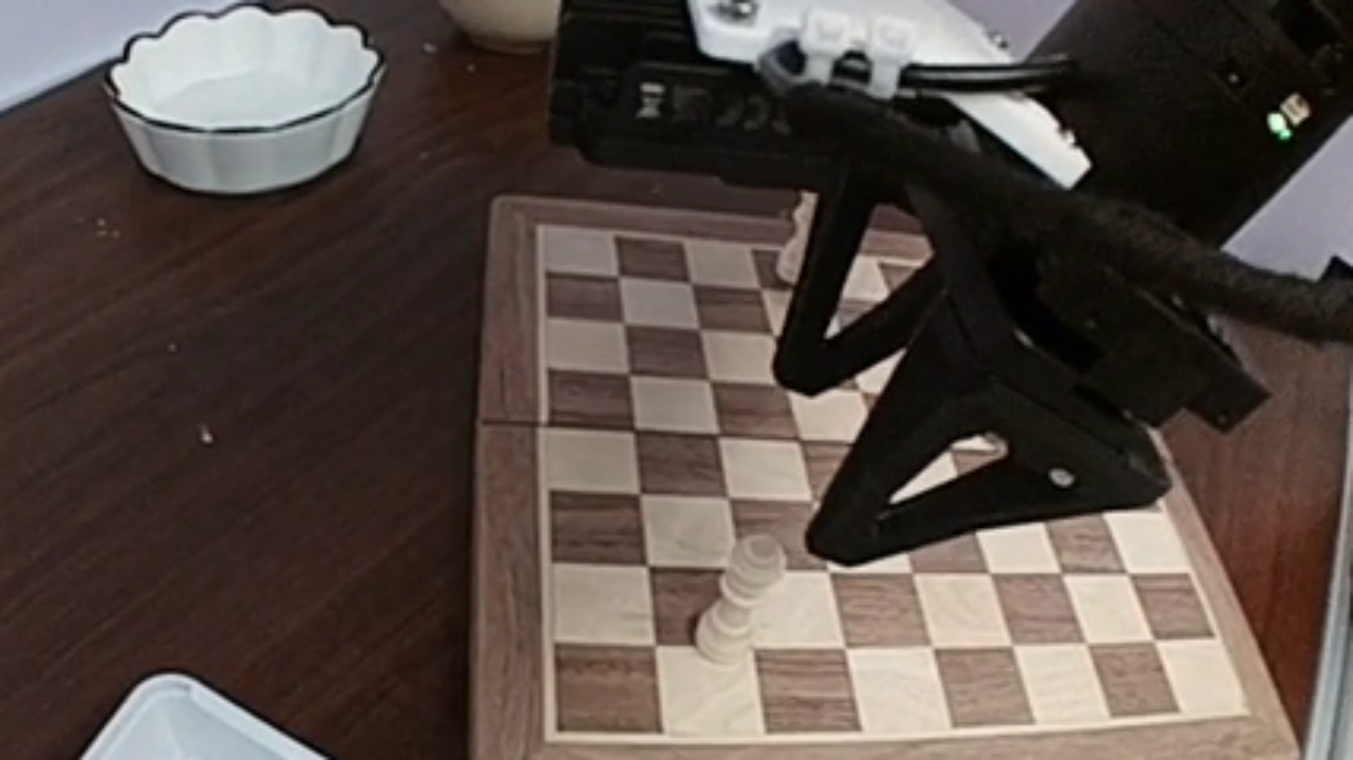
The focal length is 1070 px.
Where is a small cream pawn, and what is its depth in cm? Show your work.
Position in the image: (758, 562)
Endpoints: (713, 659), (771, 539)
Span in pixels = sqrt((771 - 713)**2 + (659 - 539)**2) = 133 px
True span ~ 4.0 cm
Distance = focal length * true span / span in pixels = 1070 * 4.0 / 133 = 32.2 cm
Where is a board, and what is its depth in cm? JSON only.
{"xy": [1040, 672], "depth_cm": 31.9}
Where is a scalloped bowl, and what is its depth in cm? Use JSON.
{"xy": [236, 102], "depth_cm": 54.1}
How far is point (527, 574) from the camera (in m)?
0.327
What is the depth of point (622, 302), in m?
0.427
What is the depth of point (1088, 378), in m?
0.178
